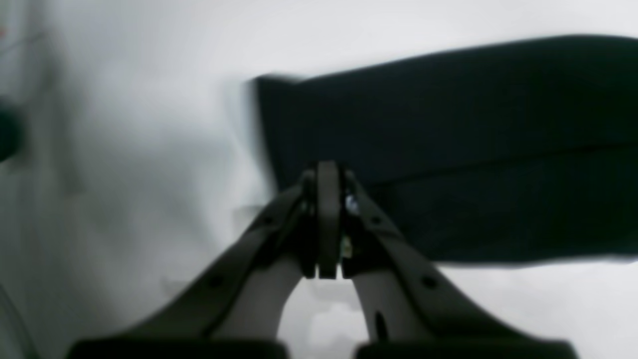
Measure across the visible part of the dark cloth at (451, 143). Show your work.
Physical size ≈ 14.3 cm
Opposite edges: (446, 52), (458, 261)
Apparent size = √((458 − 446)² + (261 − 52)²) = 209 px
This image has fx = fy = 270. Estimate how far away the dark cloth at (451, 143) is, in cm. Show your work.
Distance = focal length × physical size / apparent size = 270 × 14.3 / 209 = 18.5 cm
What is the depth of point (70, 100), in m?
0.228
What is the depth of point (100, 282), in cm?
25.0
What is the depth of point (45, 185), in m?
0.245
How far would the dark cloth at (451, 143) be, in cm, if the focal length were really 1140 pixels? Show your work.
Distance = focal length × physical size / apparent size = 1140 × 14.3 / 209 = 78.0 cm
